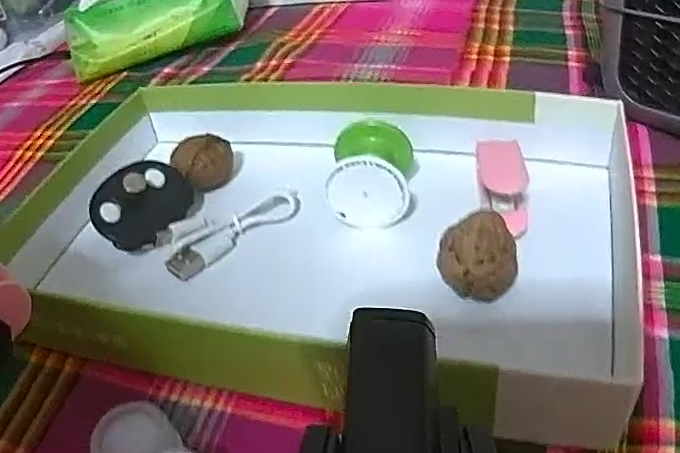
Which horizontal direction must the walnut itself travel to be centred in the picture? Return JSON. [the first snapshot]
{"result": "left"}
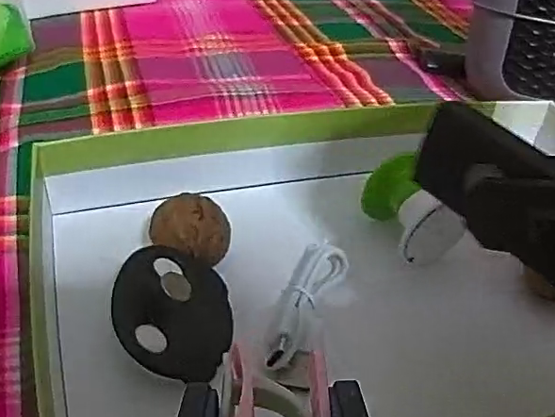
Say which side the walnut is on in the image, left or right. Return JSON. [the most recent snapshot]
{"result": "left"}
